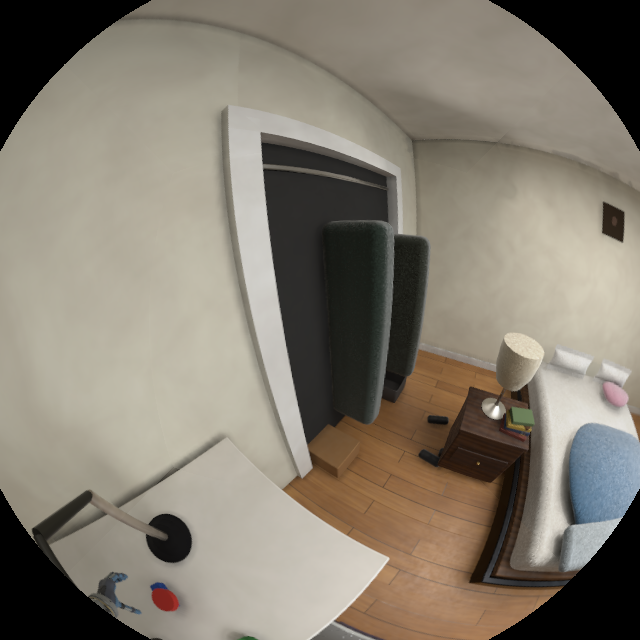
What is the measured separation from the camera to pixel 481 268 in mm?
1908

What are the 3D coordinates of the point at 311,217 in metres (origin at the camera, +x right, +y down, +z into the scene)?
(-0.042, -0.501, 0.985)

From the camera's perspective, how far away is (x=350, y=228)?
0.923m

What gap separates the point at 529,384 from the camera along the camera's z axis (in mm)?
1395

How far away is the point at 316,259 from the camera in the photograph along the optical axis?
1091 millimetres

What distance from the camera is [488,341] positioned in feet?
6.960

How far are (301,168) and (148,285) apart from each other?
798 millimetres

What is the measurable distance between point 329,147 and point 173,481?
161.0 cm

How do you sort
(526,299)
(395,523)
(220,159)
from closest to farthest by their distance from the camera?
(220,159)
(395,523)
(526,299)

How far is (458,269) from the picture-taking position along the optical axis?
2.099 m

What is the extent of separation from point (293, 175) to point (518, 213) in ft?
7.447

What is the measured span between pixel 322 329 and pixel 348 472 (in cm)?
117.0

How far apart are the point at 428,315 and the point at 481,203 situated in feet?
5.048

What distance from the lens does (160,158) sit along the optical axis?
38.3cm

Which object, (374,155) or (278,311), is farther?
(374,155)

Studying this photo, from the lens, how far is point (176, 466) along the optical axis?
2.046 ft

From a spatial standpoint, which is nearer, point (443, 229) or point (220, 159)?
point (220, 159)

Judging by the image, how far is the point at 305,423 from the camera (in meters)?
1.387

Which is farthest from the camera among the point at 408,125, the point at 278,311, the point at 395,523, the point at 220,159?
the point at 408,125

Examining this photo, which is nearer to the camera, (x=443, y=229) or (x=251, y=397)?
(x=251, y=397)

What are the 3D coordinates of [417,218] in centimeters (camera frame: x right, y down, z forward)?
(113.4, -118.0, 217.1)

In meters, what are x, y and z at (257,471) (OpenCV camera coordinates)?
(-0.230, 0.556, 0.643)

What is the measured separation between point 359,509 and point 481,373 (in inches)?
84.77
